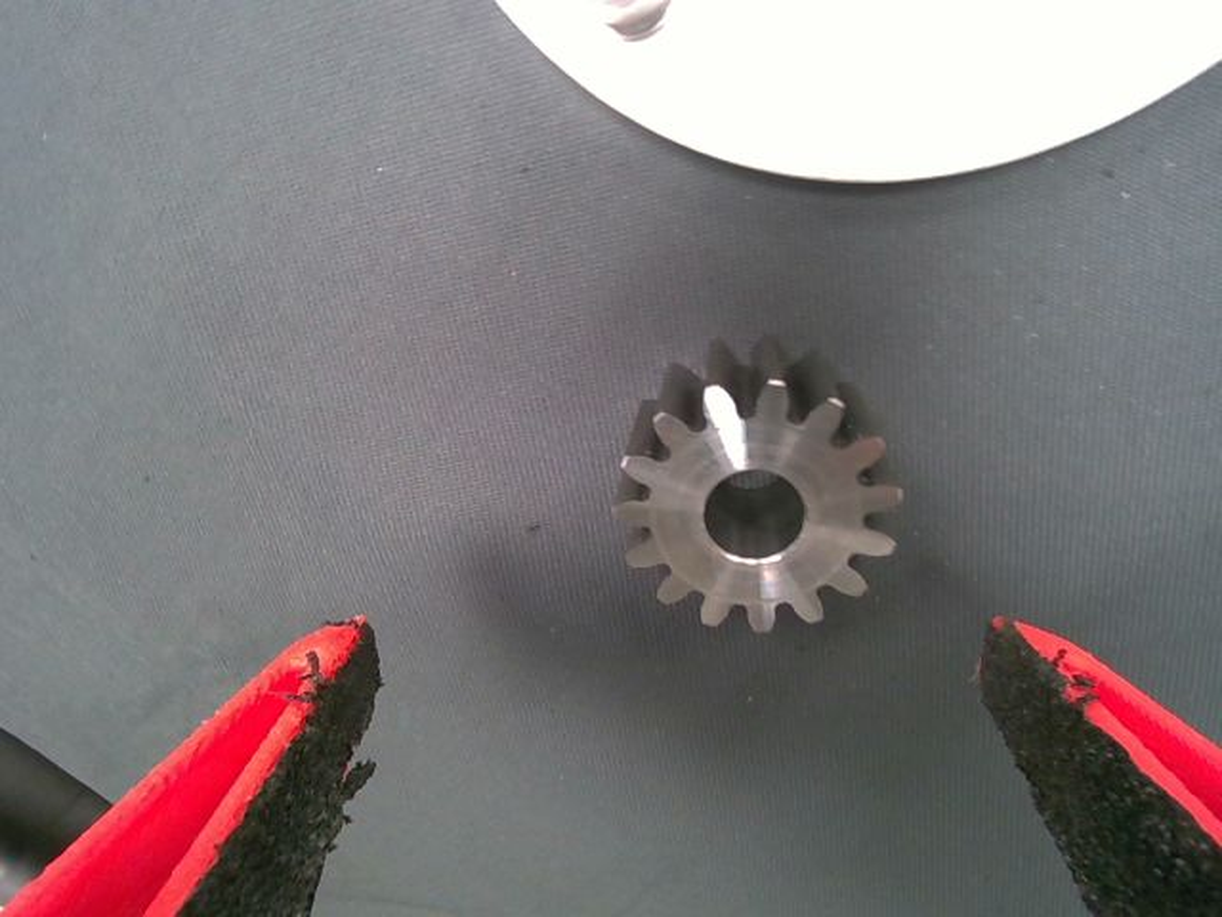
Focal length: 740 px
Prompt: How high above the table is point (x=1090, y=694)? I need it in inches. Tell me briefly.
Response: Its height is 2.1 in.

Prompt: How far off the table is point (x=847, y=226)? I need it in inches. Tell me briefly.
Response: Its height is 0.0 in.

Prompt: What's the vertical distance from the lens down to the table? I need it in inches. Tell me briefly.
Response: The camera is at 4.8 in.

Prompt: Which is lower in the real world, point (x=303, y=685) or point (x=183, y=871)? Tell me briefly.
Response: Point (x=303, y=685) is lower.

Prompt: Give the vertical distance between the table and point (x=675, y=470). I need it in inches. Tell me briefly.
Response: It's 0.7 in up.

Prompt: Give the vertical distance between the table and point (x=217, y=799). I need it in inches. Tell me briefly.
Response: It's 3.0 in up.

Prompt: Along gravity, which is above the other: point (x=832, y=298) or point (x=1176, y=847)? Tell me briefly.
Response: Point (x=1176, y=847) is higher.

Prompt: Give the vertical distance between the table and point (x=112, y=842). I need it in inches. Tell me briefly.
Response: Its height is 3.3 in.

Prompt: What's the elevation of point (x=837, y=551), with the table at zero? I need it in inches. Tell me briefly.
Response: Its height is 0.7 in.

